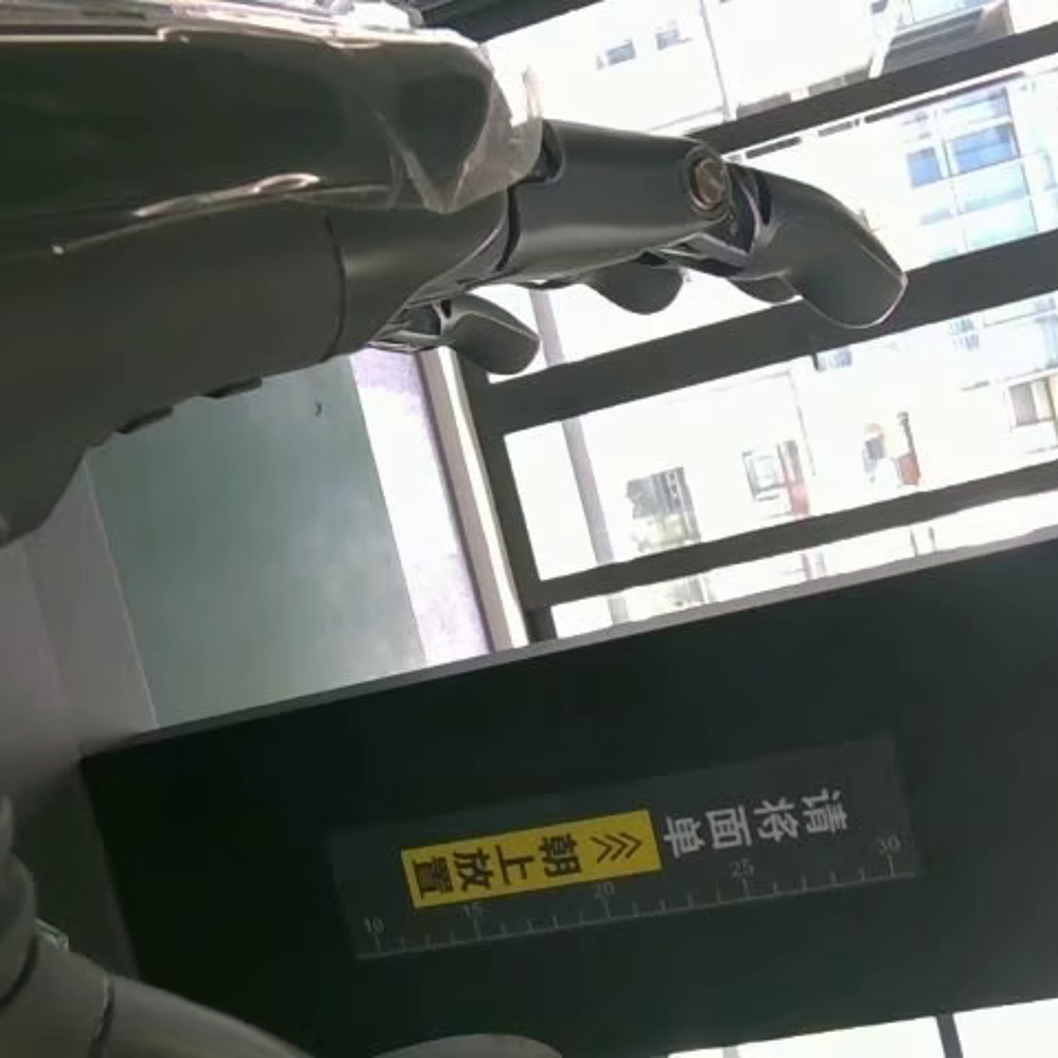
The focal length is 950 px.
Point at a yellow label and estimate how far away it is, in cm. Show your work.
Position in the image: (589, 849)
Endpoints: (407, 880), (655, 839)
Span in pixels = √((655 - 407)² + (880 - 839)²) = 251 px
Real span ≈ 9.6 cm
Depth = focal length · real span / span in pixels = 950 · 9.6 / 251 = 36.3 cm
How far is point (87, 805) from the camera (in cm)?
37.6
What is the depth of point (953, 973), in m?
0.32
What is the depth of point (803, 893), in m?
0.33
